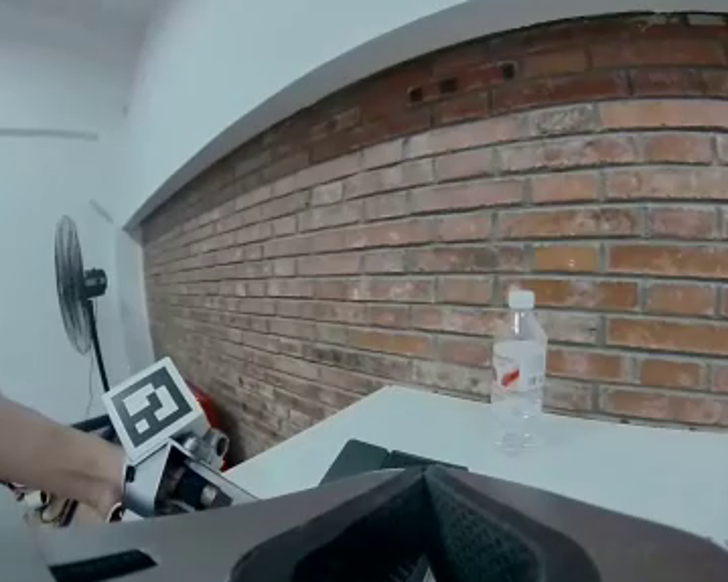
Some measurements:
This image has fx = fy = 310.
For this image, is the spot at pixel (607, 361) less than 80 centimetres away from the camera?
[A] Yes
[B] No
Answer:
A
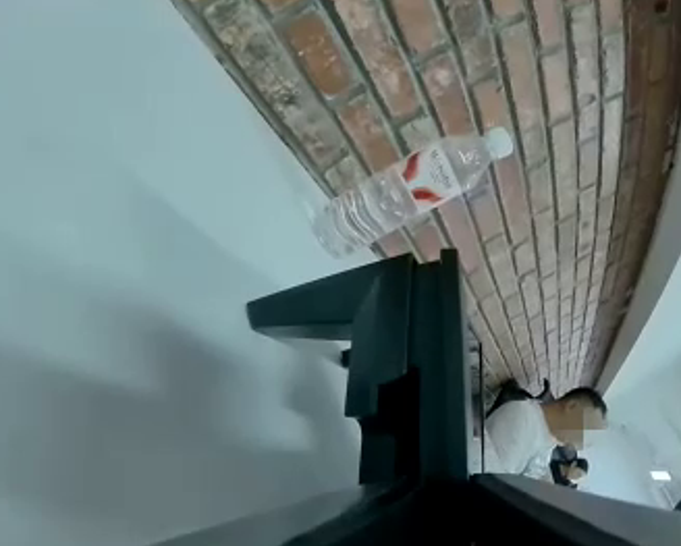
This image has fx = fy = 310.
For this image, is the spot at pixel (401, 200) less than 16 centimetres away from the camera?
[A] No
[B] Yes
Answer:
A
